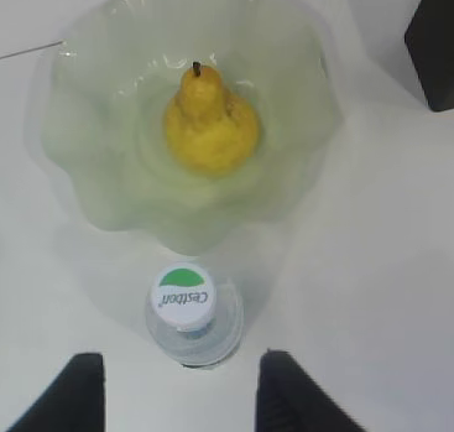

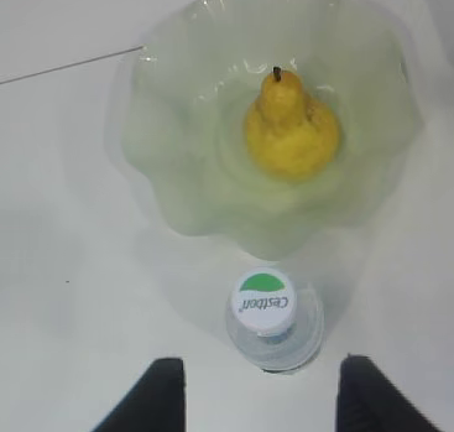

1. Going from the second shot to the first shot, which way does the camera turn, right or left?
Right
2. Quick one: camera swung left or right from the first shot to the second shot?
Left
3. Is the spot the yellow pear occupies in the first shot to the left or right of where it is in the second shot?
Left
